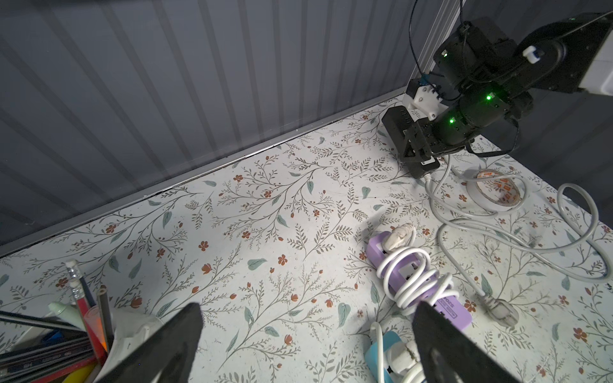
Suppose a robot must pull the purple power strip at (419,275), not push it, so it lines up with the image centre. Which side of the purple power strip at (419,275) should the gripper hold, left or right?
left
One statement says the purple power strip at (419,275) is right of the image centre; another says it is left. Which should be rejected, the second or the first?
the second
